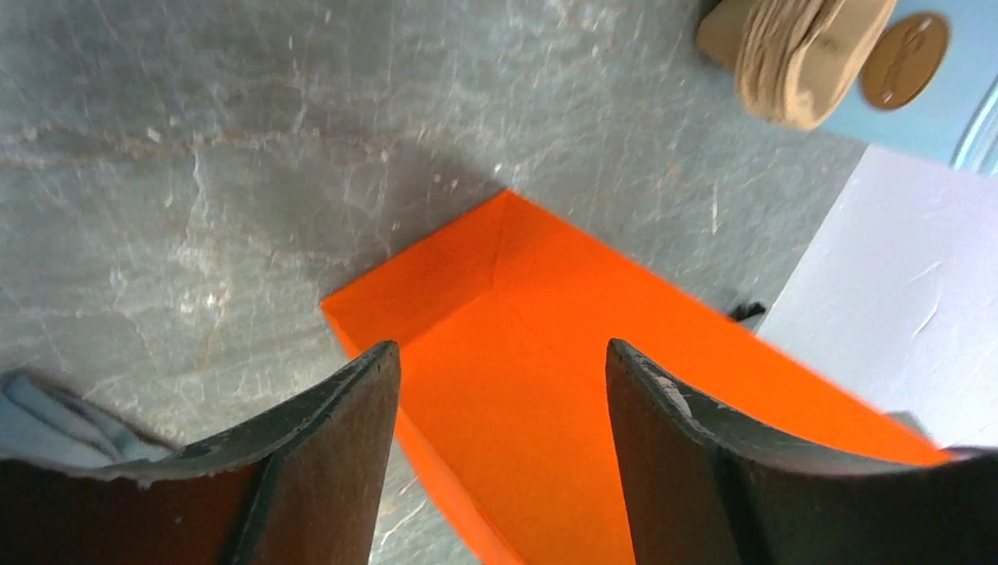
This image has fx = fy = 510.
From the tips of the fingers, how far forward along the approach axis is the orange bag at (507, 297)?
=> around 2.3 in
My fingers vs the orange bag: how far apart, left to right?
=> right 0.1 in
